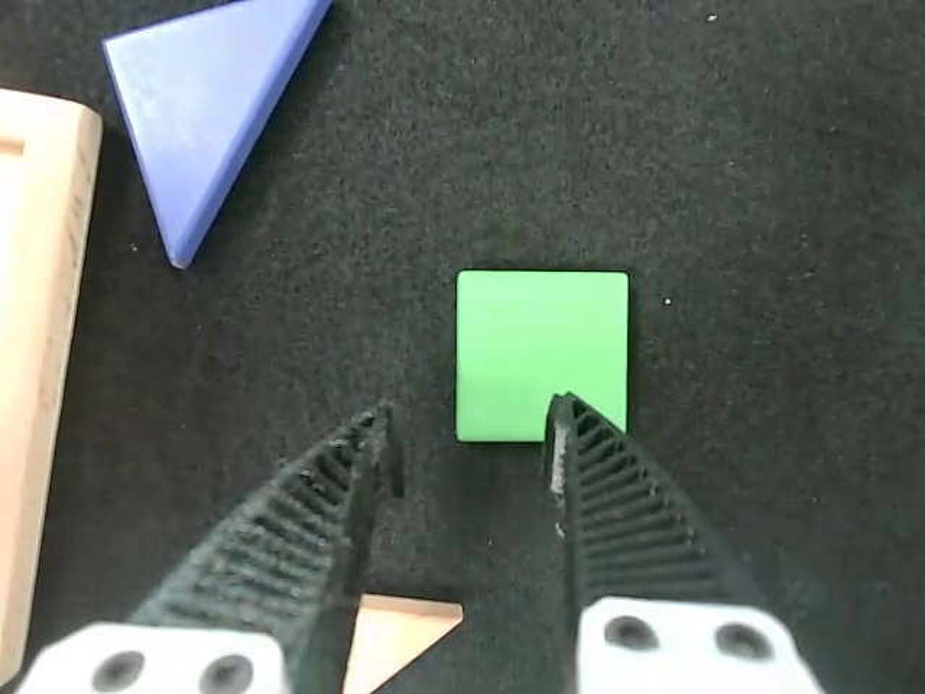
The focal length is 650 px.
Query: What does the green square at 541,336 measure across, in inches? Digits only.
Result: 1.4
